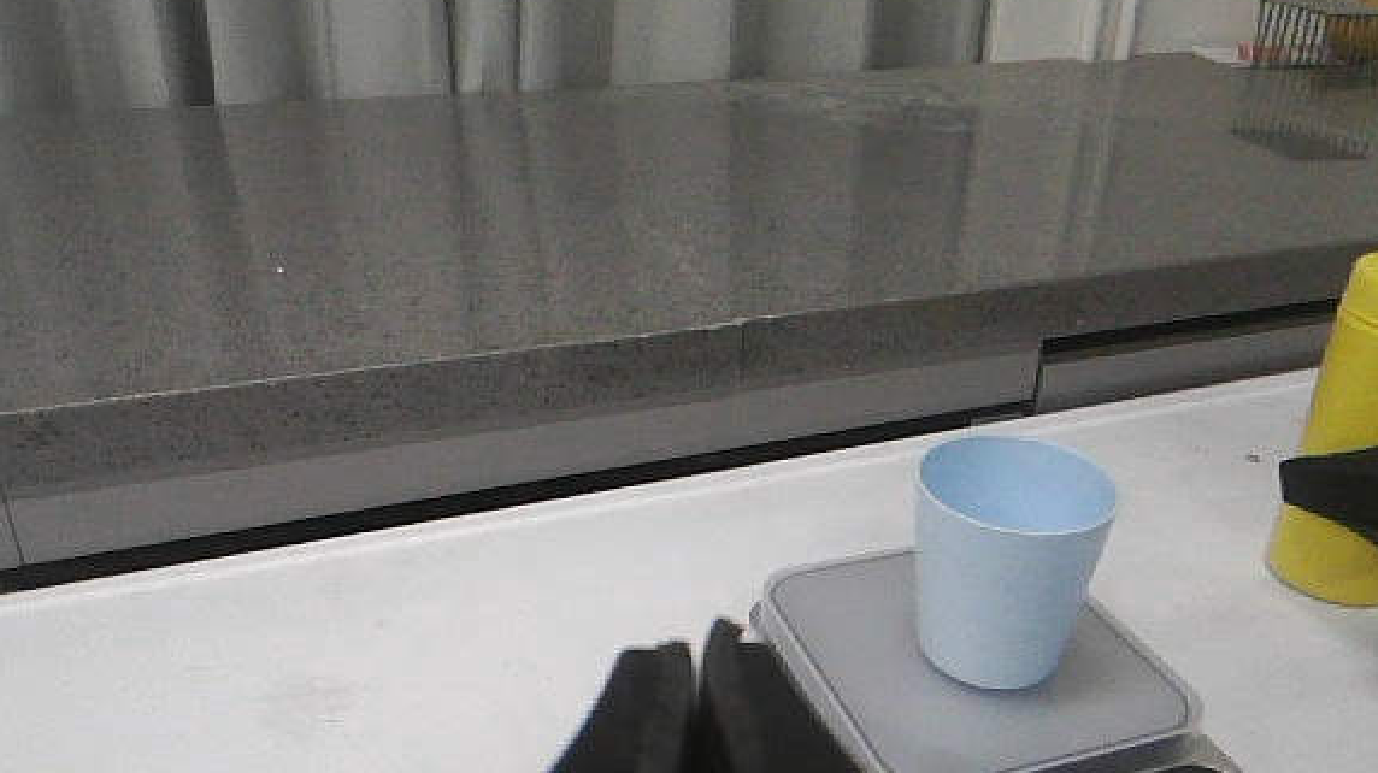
The object referred to as the cup at (1032,502) is roughly 101mm long.
From the image, the width of the cup at (1032,502) is estimated at 65mm.
